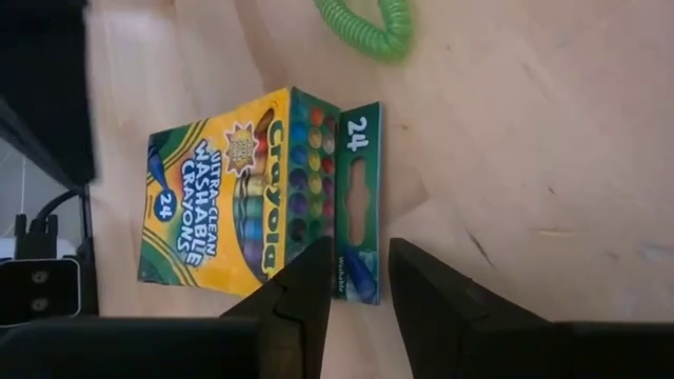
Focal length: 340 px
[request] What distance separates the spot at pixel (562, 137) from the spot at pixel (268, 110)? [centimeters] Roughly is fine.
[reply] 9 centimeters
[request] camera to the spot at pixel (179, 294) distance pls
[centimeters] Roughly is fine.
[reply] 18 centimeters
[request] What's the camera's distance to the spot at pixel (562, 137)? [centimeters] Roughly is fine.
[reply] 9 centimeters
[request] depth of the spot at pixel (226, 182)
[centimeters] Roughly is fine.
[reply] 12 centimeters
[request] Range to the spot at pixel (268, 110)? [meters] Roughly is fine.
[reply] 0.11 meters
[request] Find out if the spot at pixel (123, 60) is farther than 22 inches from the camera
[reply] no
